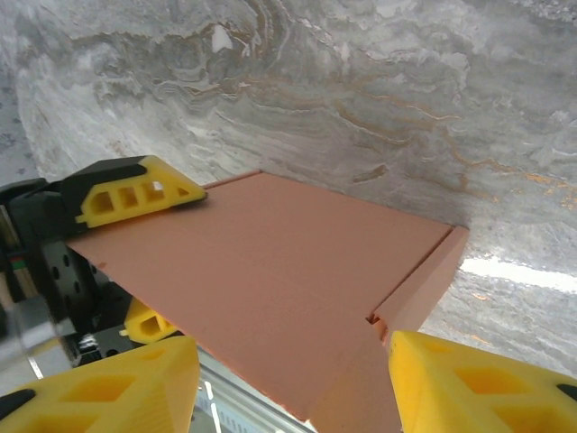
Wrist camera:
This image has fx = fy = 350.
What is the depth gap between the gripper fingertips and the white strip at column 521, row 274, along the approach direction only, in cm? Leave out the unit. 7.8
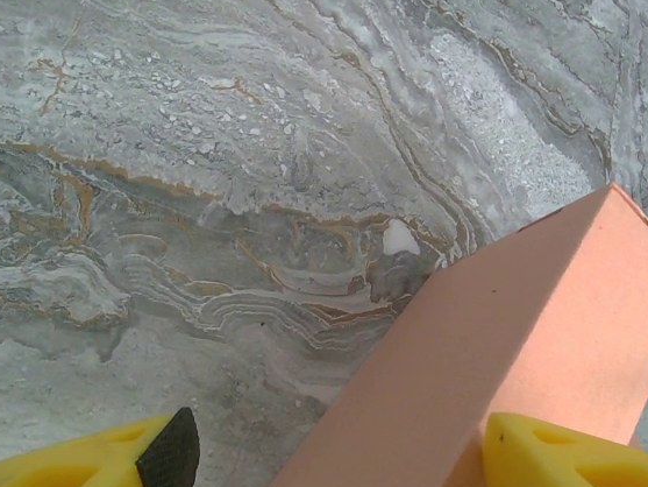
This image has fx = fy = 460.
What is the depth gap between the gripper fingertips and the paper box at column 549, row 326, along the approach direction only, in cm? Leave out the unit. 2.3
